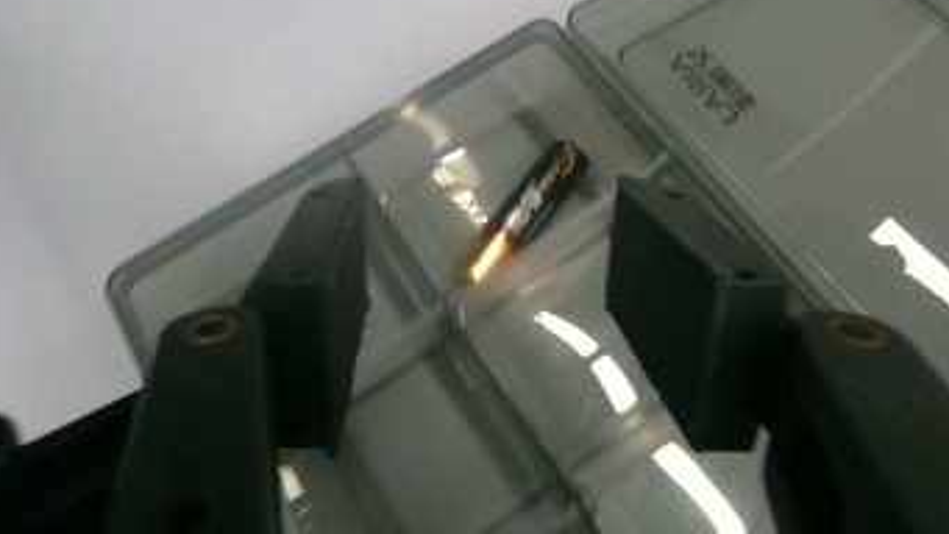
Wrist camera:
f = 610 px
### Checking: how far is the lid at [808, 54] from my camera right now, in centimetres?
19.4 cm

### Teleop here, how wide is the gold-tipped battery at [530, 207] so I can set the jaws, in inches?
0.5 in

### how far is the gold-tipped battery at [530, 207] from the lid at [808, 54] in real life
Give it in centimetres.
10.7 cm

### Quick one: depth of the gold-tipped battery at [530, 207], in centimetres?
17.5 cm

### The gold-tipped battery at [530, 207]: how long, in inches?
2.0 in

